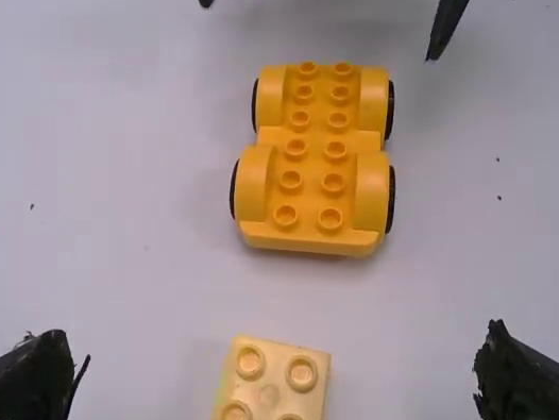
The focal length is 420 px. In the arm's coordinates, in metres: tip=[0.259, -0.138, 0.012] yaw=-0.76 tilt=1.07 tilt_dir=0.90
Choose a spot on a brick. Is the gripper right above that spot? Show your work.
Brick: at (269, 400)
Where the gripper would land: (290, 387)
Gap right in the picture ≈ -0.006 m
Gap up in the picture ≈ -0.003 m
Picture right, in the arm's axes = (cos(yaw), sin(yaw)) = (cos(-0.76), sin(-0.76)) = (0.725, -0.689)
Picture up, in the arm's axes = (-sin(yaw), cos(yaw)) = (0.689, 0.725)
Move = gap right × picture right + gap up × picture up = -0.006 × (0.725, -0.689) + (-0.003) × (0.689, 0.725) = (-0.006, 0.002) m
New position = tip + move = (0.259, -0.138) + (-0.006, 0.002) = (0.253, -0.136) m
Distance to move = √((-0.006)² + 0.002²) = 0.006 m
Lined up (within 0.02 m)? 0.006 < 0.02, so yes
